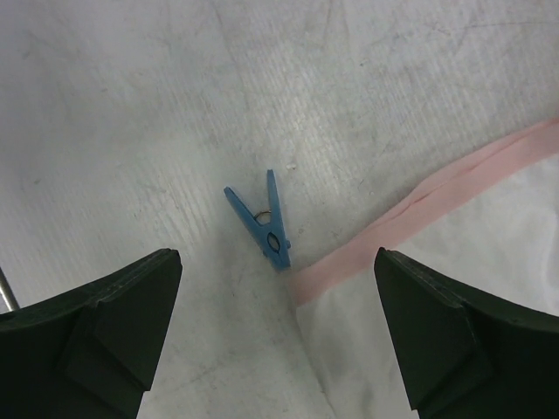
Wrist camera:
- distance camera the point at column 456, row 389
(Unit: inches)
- 3.3 in
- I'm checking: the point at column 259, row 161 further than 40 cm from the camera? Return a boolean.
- false
